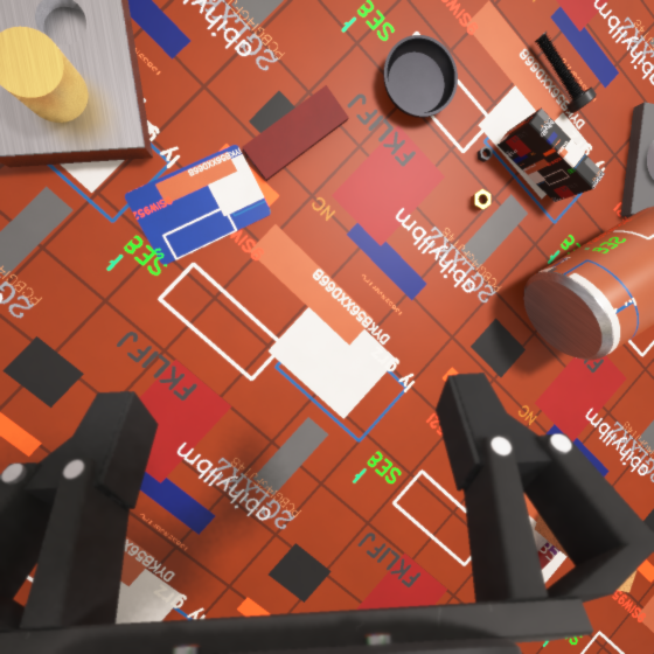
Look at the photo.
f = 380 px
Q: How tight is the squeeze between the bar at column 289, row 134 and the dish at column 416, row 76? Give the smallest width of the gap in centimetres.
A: 3.2
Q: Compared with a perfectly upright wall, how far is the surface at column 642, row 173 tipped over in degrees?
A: 88
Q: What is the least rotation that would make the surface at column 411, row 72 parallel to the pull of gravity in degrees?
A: 90
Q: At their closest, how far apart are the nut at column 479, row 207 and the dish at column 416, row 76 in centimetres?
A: 6.5
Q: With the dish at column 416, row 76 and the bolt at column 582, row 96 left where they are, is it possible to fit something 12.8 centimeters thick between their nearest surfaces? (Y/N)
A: N
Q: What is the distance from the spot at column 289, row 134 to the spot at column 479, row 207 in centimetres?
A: 15.4
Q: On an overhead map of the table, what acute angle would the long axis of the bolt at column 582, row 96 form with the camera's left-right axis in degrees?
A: 49
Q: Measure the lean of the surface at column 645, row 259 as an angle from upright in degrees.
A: 60
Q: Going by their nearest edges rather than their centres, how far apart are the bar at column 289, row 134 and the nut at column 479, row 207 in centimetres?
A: 11.2
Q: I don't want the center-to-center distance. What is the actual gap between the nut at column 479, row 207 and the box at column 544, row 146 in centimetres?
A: 3.6
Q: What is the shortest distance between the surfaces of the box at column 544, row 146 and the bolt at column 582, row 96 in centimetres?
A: 4.4
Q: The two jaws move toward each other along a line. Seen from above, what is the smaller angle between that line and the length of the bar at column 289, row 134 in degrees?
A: 35
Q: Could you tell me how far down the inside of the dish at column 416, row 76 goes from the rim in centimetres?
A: 0.9
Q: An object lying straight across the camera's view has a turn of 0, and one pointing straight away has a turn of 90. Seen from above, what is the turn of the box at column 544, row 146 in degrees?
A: 38
